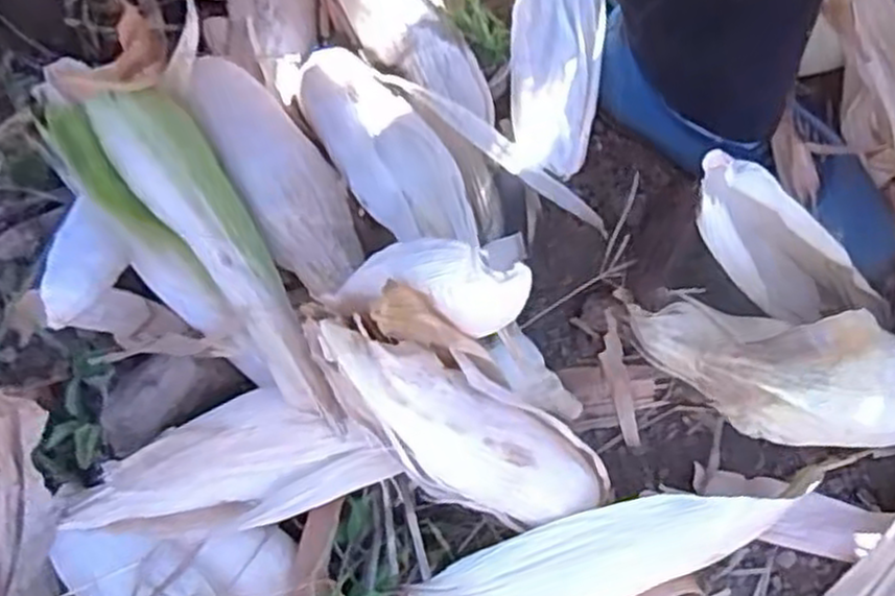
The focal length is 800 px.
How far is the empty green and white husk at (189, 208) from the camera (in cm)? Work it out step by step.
Endpoints: (103, 77), (331, 416)
Physical size ~ 21.4 cm
Size in the image = sqrt((331 - 103)**2 + (416 - 77)**2) = 409 px
Depth = focal length * physical size / size in the image = 800 * 21.4 / 409 = 41.9 cm
